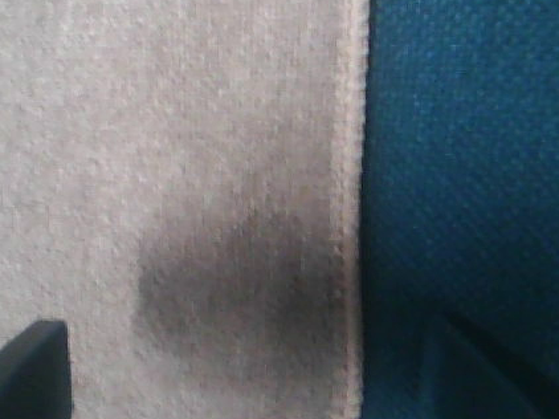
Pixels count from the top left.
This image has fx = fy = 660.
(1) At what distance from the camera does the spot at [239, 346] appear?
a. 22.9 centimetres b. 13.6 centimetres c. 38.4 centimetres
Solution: b
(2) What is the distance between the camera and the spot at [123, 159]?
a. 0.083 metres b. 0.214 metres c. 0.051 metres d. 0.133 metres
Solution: d
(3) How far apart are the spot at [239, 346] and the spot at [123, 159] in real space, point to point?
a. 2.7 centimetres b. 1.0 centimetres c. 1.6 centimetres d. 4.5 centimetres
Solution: d
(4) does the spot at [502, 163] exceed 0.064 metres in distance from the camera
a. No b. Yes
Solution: b
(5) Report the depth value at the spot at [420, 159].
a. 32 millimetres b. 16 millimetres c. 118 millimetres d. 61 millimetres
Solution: c
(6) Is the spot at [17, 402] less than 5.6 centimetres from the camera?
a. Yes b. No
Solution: b
